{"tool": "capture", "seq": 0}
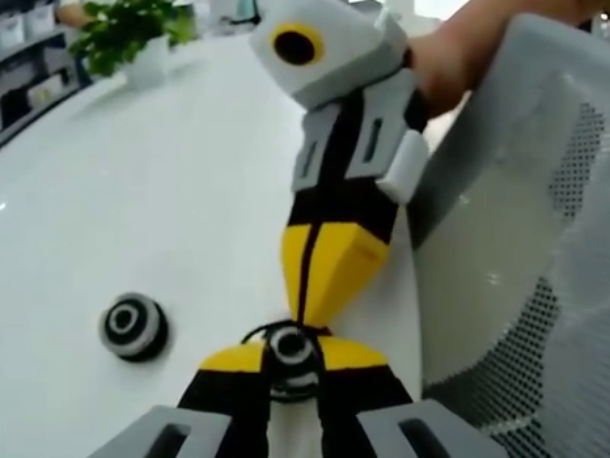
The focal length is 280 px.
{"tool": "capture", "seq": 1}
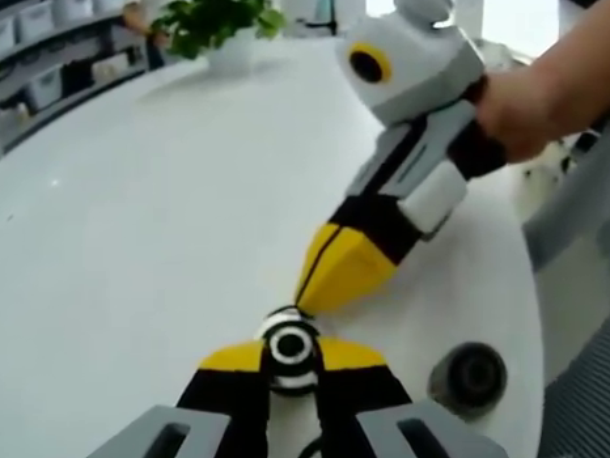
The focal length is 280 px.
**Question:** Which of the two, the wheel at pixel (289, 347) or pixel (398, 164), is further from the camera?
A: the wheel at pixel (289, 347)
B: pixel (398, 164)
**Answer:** B

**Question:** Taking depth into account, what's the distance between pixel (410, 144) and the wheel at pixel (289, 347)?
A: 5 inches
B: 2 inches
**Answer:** A

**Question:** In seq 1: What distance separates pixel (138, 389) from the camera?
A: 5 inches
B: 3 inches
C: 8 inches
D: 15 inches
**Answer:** A

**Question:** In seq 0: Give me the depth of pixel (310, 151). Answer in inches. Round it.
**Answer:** 6 inches

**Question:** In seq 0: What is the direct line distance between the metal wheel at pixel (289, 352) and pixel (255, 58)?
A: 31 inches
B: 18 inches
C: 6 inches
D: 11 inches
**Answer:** A

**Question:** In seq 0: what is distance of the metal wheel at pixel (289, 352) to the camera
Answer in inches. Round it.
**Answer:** 5 inches

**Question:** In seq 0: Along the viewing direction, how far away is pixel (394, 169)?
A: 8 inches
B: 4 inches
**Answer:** B

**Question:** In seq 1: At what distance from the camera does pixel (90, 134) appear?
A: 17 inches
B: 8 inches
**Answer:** A

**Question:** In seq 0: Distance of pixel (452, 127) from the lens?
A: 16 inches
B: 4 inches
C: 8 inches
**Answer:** C

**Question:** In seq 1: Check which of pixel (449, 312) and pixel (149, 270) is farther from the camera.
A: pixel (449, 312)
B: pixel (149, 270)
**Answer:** B

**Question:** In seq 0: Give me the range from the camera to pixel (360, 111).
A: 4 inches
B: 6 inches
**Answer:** B

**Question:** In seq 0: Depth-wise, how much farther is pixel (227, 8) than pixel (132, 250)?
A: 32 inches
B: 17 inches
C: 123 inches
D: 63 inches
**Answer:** C

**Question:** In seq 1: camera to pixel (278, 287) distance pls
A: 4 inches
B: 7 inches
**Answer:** B

